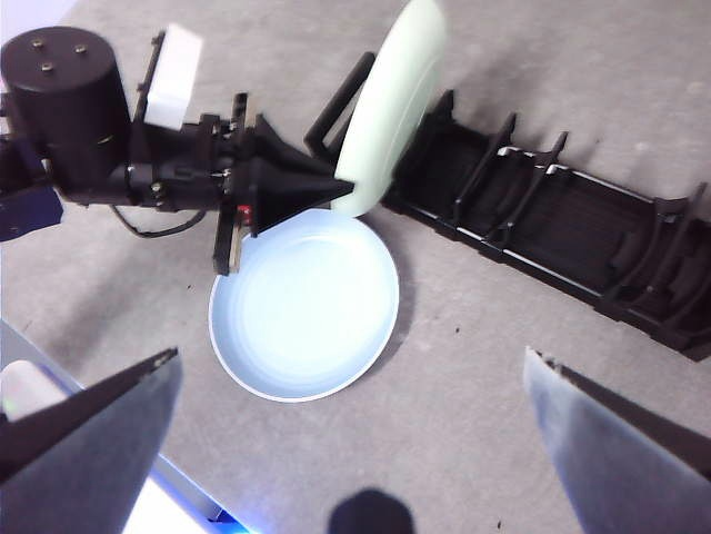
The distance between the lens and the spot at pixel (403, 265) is 516 mm.
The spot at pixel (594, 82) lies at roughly 532 mm from the camera.
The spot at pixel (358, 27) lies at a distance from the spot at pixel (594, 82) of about 291 mm.
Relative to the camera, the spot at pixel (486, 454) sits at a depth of 437 mm.
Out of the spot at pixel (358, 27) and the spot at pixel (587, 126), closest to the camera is the spot at pixel (587, 126).
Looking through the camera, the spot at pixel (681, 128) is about 493 mm away.
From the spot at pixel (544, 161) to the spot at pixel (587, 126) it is 75 mm.
